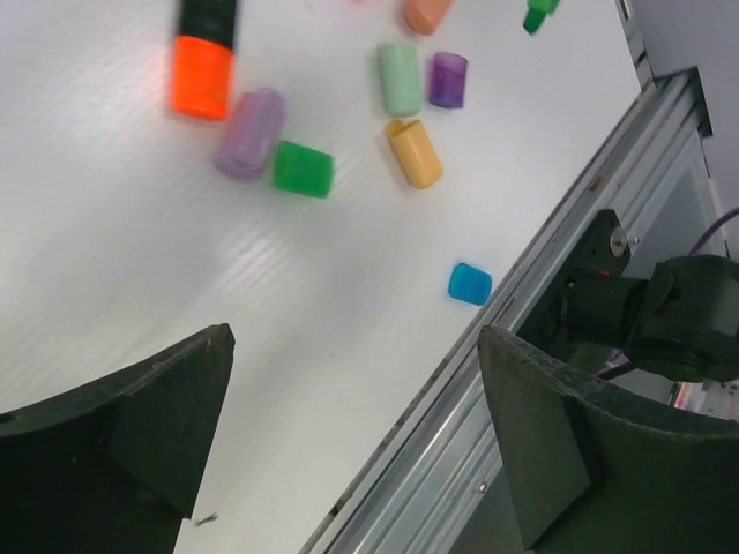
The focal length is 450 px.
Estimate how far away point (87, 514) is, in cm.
7.5
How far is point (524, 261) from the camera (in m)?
0.39
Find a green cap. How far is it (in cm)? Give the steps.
Pixel: (304, 170)
Opposite edges: (274, 163), (331, 175)
Apparent size = sqrt((331 - 274)**2 + (175 - 163)**2) = 58 px
True size ~ 3.2 cm
Distance from the camera = focal length * true size / apparent size = 450 * 3.2 / 58 = 24.8 cm
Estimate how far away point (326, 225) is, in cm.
27.1
